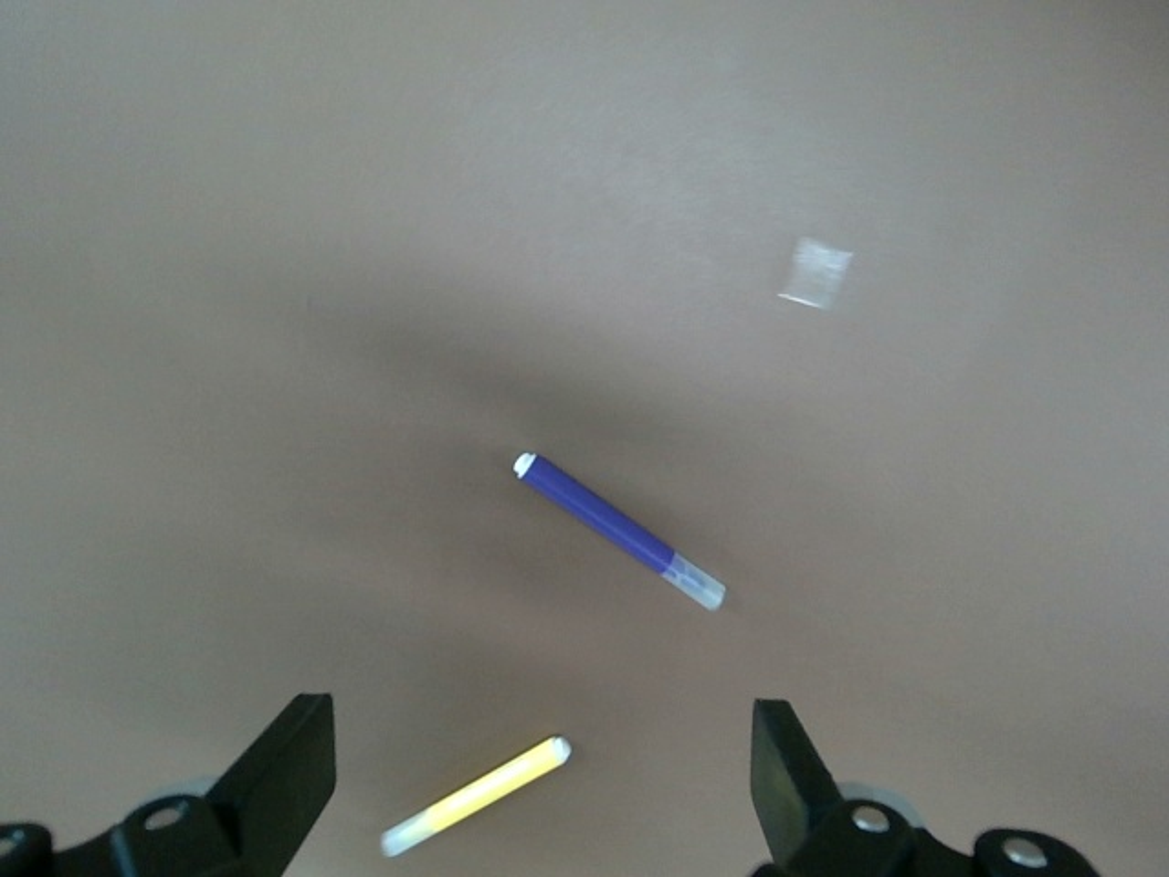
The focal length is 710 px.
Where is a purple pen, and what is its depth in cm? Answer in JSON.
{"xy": [618, 530], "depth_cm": 37.7}
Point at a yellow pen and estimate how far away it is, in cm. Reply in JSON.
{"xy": [475, 799], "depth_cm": 41.8}
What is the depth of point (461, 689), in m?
0.410
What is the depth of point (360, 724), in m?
0.419
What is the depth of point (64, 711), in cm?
42.3
